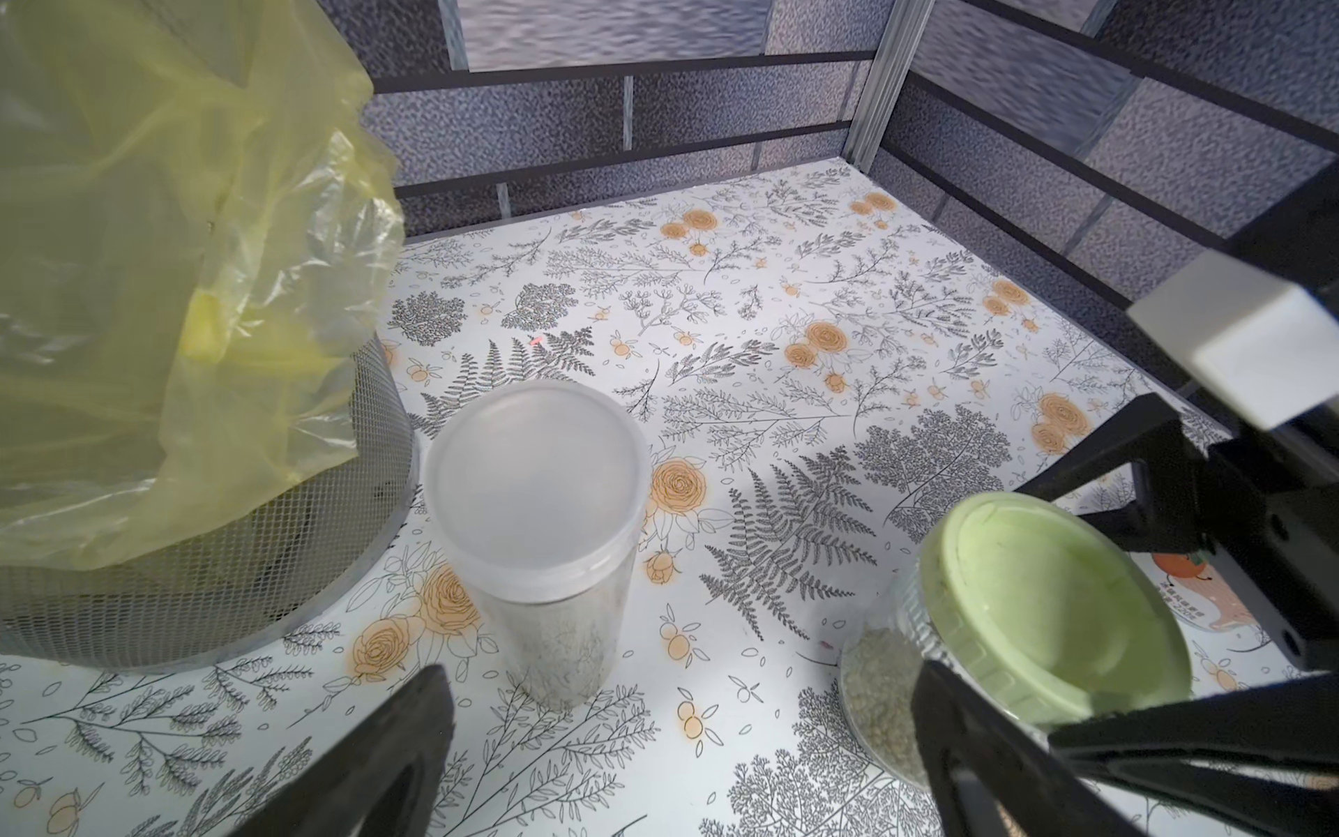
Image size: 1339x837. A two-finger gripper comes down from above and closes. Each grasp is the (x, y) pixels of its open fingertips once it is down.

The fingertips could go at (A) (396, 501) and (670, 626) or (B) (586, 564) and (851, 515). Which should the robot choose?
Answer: A

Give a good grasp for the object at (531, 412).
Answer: [[407, 552], [674, 494]]

